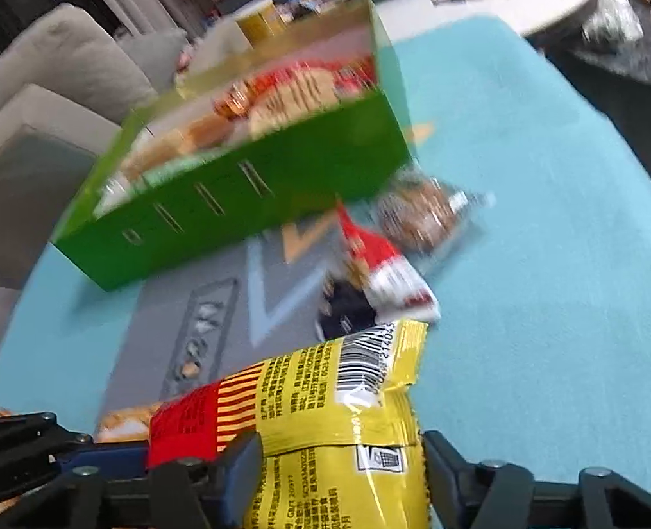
> Tell me the distance from the viewpoint to the surface at 510,224.
Roughly 9 inches.
> Tell me the distance from the viewpoint to the surface at 92,304.
Roughly 15 inches.
> Tell me the distance from the viewpoint to the surface at 330,283.
Roughly 9 inches.
> Tell me the distance from the viewpoint to the surface at 179,324.
Roughly 12 inches.
